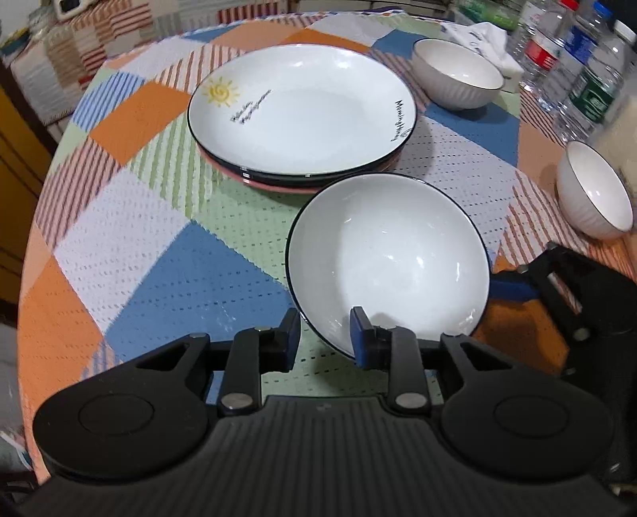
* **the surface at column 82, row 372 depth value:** 6.6 in.
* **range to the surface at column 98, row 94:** 13.1 in.
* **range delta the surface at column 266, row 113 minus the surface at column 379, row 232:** 3.0 in.
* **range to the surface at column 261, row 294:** 8.3 in.
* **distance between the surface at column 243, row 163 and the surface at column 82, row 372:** 9.1 in.
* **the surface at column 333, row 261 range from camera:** 7.0 in.
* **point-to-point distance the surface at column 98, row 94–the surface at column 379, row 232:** 19.3 in.
